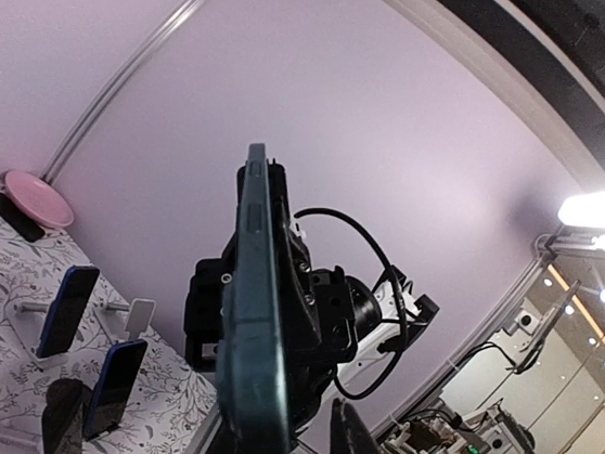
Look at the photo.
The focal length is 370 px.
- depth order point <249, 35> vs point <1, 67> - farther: Point <249, 35>.
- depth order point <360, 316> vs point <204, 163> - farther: Point <204, 163>.
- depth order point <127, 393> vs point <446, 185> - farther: Point <446, 185>.
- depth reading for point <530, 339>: 704 mm.
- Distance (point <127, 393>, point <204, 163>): 517 mm.
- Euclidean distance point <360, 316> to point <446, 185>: 557 mm.
